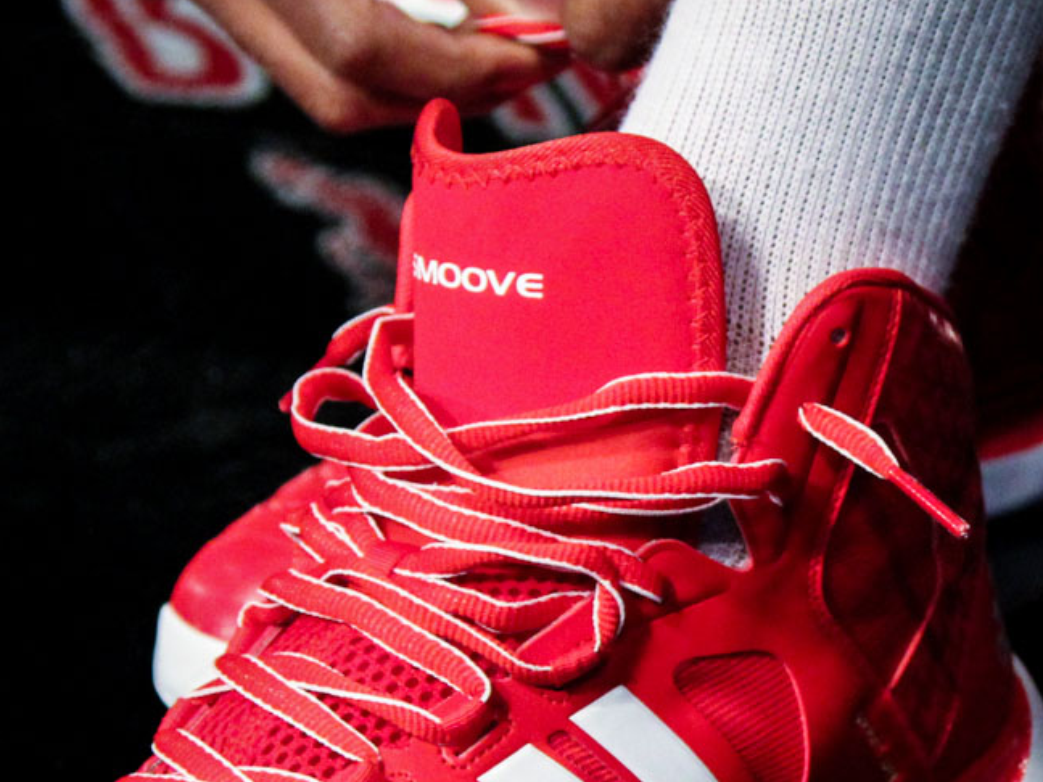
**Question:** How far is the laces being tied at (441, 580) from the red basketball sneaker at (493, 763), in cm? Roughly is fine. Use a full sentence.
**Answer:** The direct distance between the laces being tied at (441, 580) and the red basketball sneaker at (493, 763) works out to 5 centimeters.

